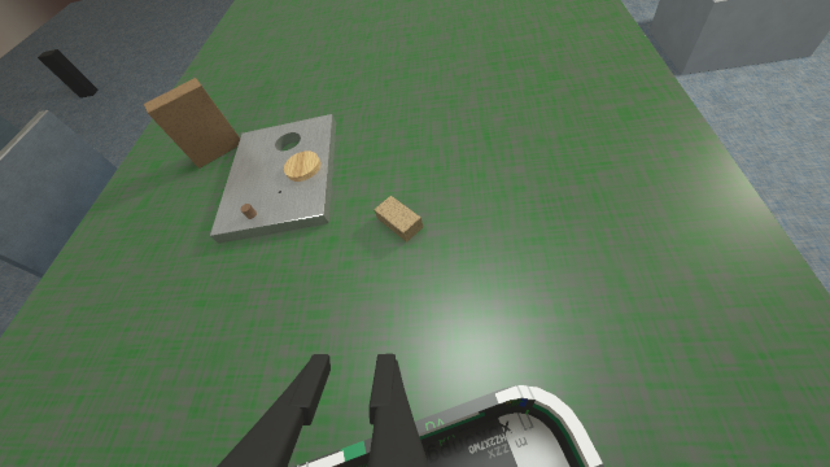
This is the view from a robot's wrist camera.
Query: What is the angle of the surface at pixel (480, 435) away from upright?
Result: roughly 90°
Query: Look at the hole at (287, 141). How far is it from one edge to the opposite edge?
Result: roughly 3.9 centimetres
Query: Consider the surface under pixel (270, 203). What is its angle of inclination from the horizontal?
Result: roughly 0°
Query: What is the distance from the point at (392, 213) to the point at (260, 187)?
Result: roughly 19.5 centimetres
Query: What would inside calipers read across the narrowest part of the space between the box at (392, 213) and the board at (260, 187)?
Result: roughly 6.2 centimetres
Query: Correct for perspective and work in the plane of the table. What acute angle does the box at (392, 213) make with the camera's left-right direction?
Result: roughly 47°
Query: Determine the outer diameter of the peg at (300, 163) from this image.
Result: roughly 4.8 centimetres
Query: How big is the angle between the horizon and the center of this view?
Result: roughly 54°
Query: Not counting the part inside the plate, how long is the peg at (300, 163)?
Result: roughly 0.8 centimetres
